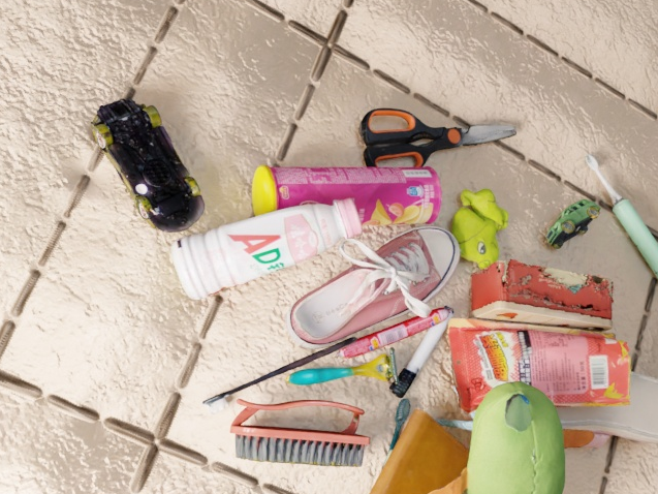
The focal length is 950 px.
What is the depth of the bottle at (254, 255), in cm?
100.3
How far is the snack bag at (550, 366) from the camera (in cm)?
111.0
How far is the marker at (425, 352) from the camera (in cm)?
112.0
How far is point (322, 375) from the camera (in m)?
1.050
